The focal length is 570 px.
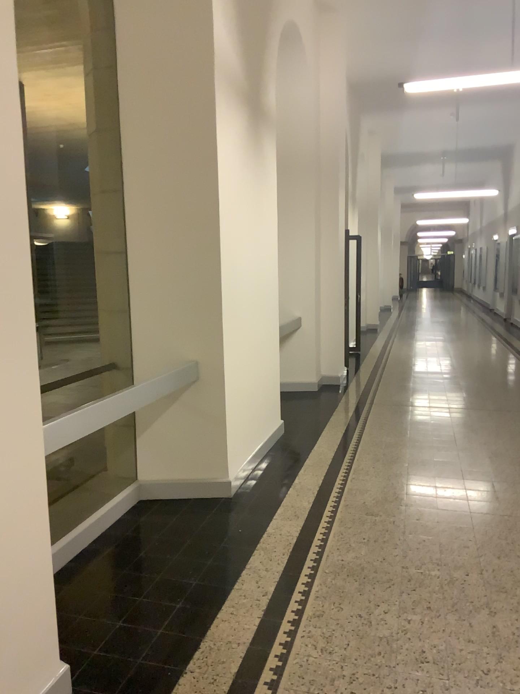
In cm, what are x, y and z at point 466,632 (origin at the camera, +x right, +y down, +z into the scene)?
(89, 125, 246)

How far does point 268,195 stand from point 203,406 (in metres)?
2.06

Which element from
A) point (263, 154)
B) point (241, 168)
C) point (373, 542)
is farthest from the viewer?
point (263, 154)

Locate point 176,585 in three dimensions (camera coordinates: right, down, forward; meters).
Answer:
(-0.41, 1.21, 2.84)

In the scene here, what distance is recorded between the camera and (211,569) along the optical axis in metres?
2.99

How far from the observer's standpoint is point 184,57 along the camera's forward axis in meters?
3.61

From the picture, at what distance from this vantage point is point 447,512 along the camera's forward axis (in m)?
3.62

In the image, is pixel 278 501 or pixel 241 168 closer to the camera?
pixel 278 501

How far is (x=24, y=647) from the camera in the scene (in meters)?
1.97

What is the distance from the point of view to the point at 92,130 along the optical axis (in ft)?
12.3

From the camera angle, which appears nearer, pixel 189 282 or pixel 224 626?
pixel 224 626

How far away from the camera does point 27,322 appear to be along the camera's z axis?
191 cm

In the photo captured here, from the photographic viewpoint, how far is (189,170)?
373 cm

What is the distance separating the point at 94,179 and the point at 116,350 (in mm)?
1151

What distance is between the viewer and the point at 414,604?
2.66 m

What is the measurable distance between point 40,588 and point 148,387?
4.22 feet

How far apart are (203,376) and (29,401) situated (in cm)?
205

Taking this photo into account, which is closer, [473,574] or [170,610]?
[170,610]

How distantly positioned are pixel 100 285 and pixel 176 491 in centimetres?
151

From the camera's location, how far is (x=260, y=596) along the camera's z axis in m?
2.74

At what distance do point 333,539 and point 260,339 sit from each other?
2021 millimetres

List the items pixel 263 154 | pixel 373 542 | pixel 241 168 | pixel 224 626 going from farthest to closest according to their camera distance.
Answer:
pixel 263 154 → pixel 241 168 → pixel 373 542 → pixel 224 626

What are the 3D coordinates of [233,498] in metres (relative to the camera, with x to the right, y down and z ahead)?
(-0.18, 1.08, 3.89)
